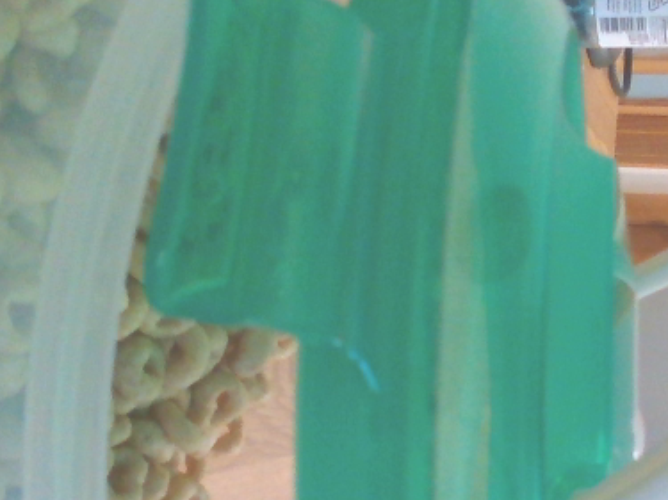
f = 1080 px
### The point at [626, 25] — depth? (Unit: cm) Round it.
roughly 65 cm

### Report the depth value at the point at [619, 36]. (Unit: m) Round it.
roughly 0.65 m

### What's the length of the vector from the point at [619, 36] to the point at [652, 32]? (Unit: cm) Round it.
roughly 2 cm

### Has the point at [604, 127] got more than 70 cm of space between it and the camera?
yep

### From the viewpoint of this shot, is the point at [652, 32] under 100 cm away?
yep

